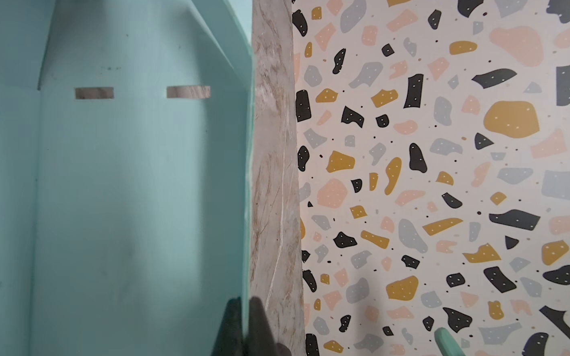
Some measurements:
* **the spot at (468, 154) camera depth (centimeters):** 49.6
* **measured distance the spot at (32, 163) to the spot at (313, 79) (centimeters):** 49.4
* **Euclidean the spot at (75, 210)–the spot at (468, 154) (centimeters):** 55.0
* **3D distance between the spot at (189, 261) and the spot at (472, 202) (centimeters):** 52.5
* **the spot at (75, 210) camera range (centimeters):** 10.8
* **camera range to the spot at (32, 163) (centimeters):** 10.3
